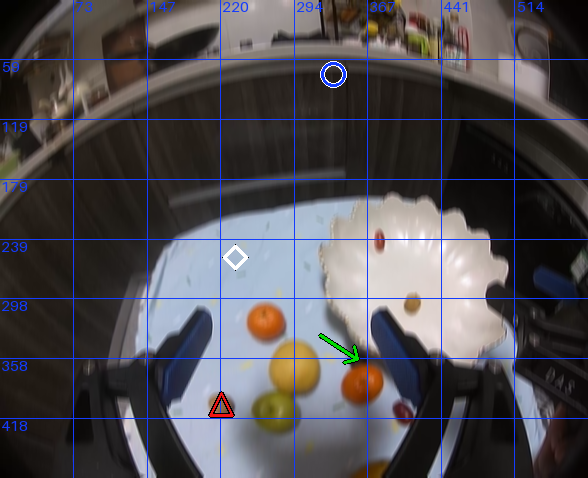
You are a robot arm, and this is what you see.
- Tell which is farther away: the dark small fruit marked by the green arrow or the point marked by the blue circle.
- the point marked by the blue circle
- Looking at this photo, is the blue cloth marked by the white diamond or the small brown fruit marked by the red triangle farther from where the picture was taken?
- the blue cloth
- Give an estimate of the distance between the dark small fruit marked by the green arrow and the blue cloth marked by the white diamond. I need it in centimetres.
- 24.9 cm
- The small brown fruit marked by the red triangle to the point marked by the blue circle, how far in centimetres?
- 70.1 cm
